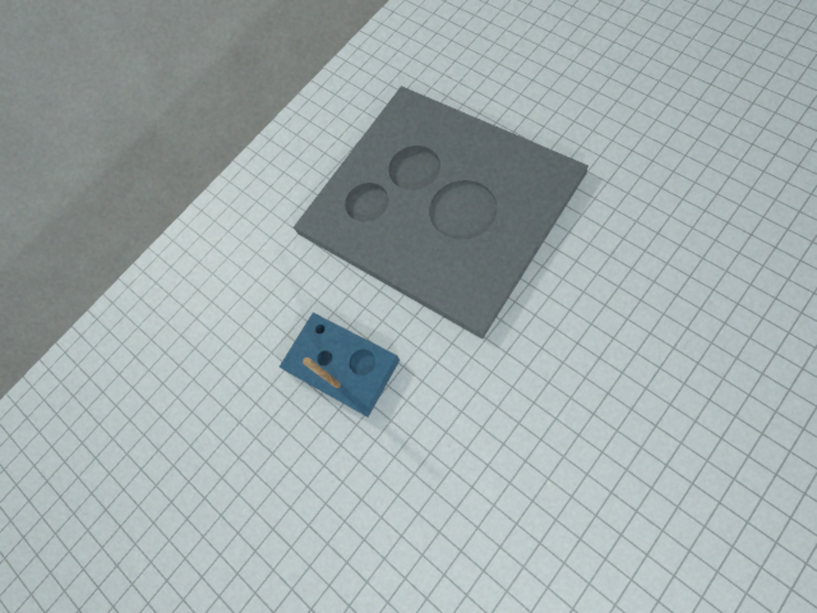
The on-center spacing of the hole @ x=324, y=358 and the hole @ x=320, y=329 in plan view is 1 inch.
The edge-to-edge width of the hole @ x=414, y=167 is 2 inches.
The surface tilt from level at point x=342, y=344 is 0 deg.
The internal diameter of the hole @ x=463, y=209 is 2 inches.
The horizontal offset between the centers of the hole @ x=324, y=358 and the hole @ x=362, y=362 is 1 inch.
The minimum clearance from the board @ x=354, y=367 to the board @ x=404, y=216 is 2 inches.
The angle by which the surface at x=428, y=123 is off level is 0 deg.
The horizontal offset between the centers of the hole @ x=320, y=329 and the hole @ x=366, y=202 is 5 inches.
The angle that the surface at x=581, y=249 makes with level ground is 0 deg.
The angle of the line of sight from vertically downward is 22 deg.
